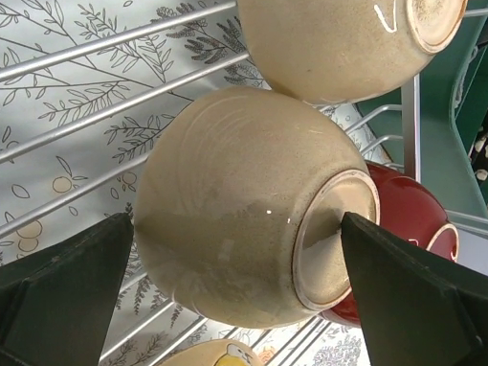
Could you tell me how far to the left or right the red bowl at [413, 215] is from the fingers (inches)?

4.0 inches to the right

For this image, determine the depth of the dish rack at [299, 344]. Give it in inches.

13.6 inches

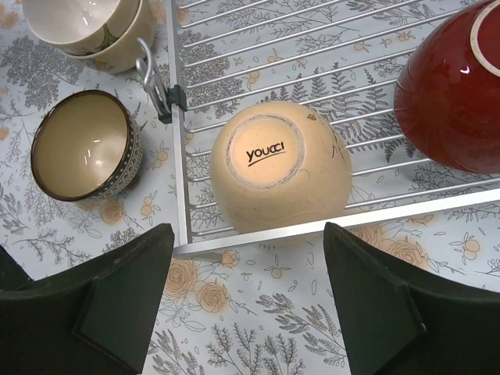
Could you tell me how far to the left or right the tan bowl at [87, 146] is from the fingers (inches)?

7.0 inches to the left

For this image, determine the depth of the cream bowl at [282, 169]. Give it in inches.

7.2 inches

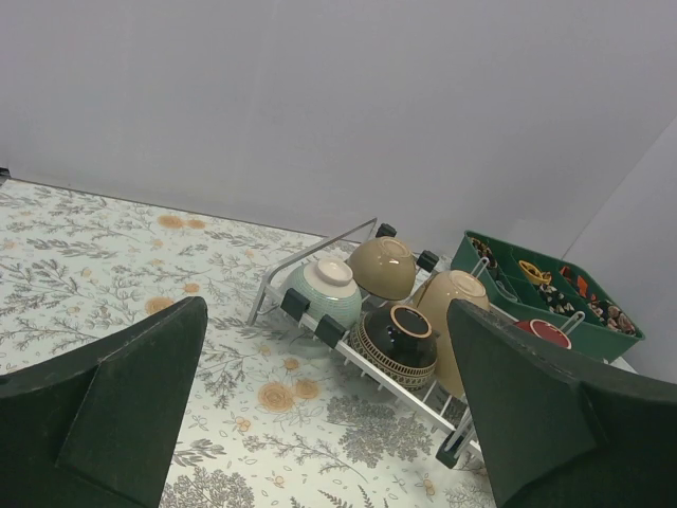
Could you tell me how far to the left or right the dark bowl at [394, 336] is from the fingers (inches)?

2.8 inches to the right

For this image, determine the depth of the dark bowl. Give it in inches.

18.3 inches

